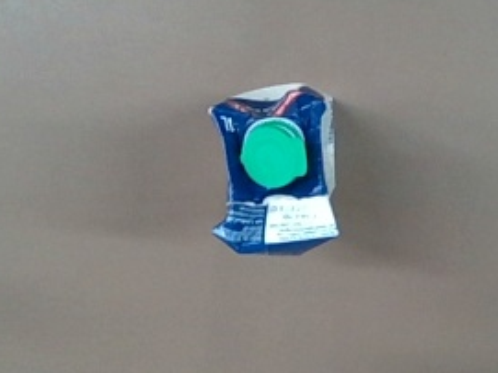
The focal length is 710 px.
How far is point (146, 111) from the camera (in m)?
0.543
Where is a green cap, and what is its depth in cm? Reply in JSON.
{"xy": [276, 146], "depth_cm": 34.4}
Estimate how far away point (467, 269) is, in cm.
54.4
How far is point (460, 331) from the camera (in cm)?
55.2
